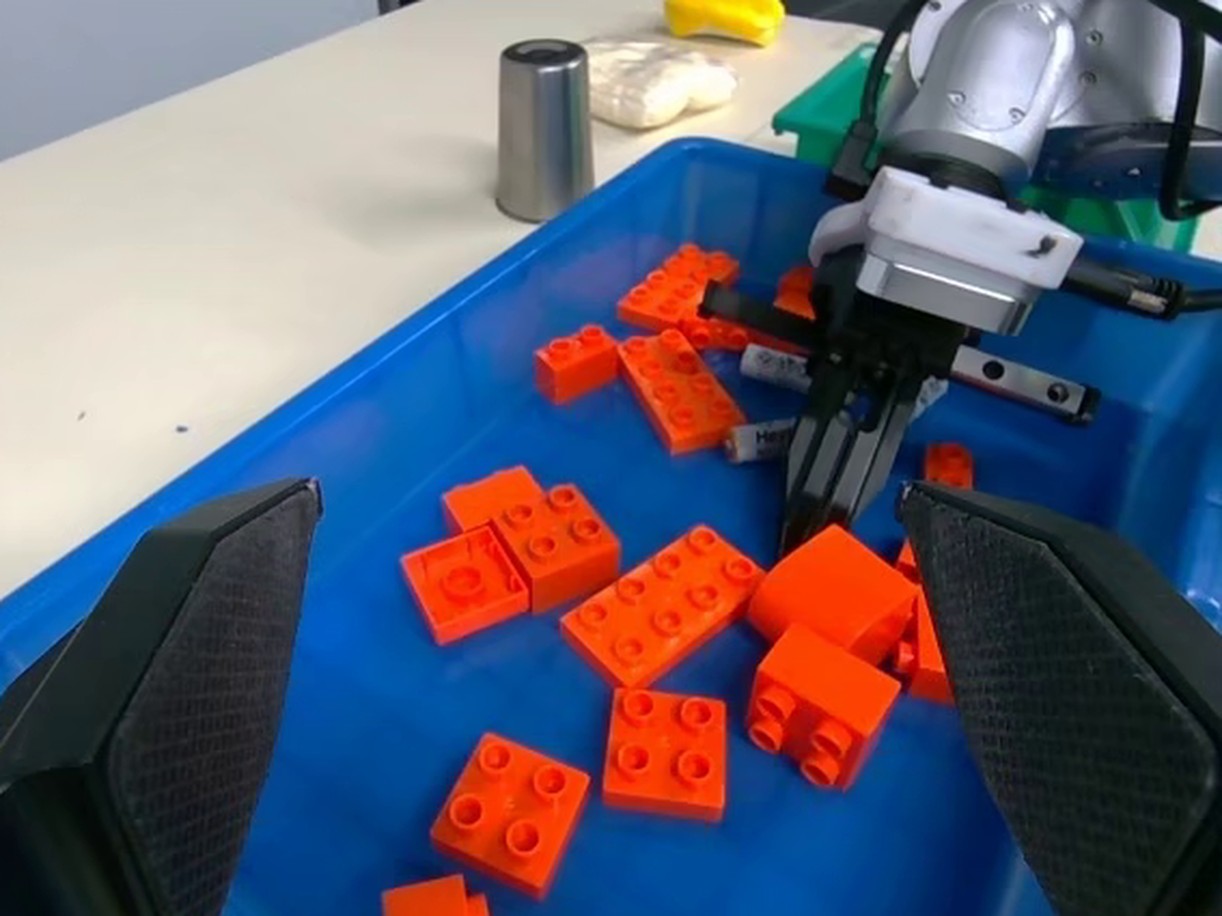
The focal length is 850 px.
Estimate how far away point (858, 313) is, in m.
0.269
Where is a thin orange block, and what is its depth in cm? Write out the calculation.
Position in the image: (664, 761)
Endpoints: (661, 814), (676, 694)
Apparent size = √((676 − 661)² + (814 − 694)²) = 121 px
Physical size ≈ 3.1 cm
Depth = focal length × physical size / apparent size = 850 × 3.1 / 121 = 21.8 cm
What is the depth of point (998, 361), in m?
0.282
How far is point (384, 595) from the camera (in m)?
0.270
